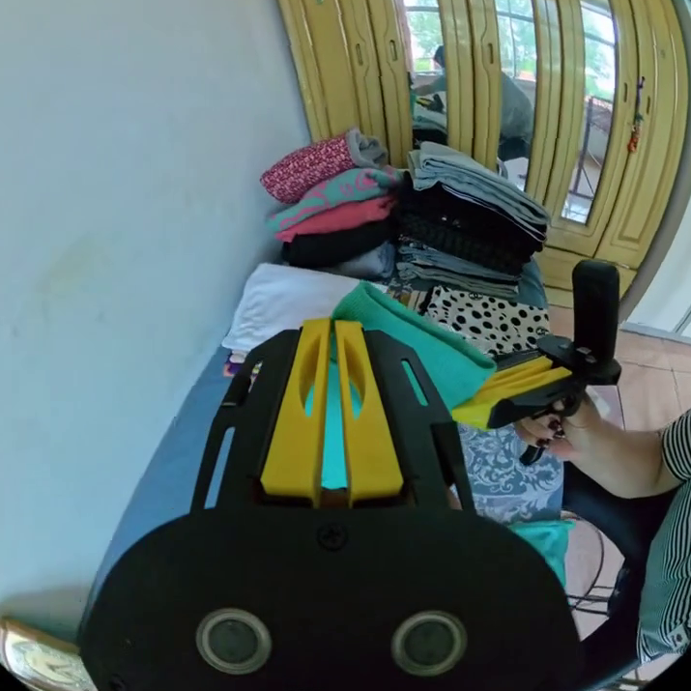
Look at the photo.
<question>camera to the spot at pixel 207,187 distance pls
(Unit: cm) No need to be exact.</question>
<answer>76 centimetres</answer>
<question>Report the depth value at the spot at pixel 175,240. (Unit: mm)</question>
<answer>705 millimetres</answer>
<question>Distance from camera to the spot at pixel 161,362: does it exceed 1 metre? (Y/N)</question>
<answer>N</answer>
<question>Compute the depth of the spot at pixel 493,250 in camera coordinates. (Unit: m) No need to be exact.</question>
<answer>0.81 metres</answer>
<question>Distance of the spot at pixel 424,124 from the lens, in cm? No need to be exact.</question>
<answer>101 centimetres</answer>
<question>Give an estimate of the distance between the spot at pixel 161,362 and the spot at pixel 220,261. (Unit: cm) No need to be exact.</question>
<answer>42 centimetres</answer>
